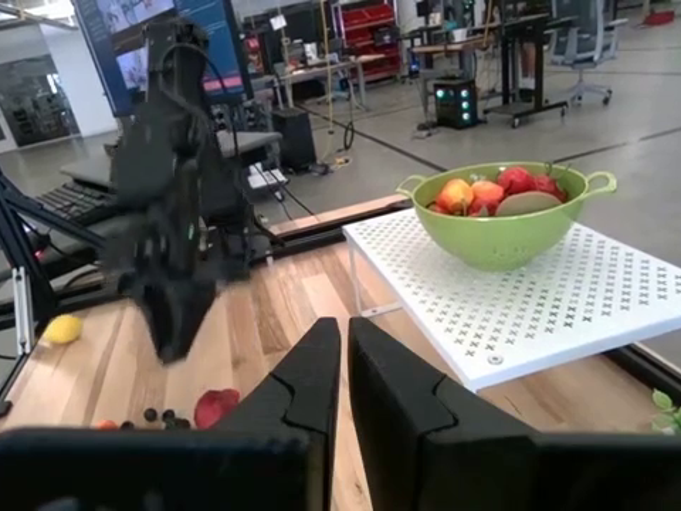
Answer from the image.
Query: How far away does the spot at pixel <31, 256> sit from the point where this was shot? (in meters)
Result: About 0.761m.
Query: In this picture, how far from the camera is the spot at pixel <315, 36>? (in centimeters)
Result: About 474.7cm.
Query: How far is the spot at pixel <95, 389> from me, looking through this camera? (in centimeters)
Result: About 59.0cm.
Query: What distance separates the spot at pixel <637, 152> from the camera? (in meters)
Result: About 3.240m.
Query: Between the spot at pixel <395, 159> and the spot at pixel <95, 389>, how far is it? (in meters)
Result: About 3.604m.
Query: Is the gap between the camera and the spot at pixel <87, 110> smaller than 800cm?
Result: Yes.
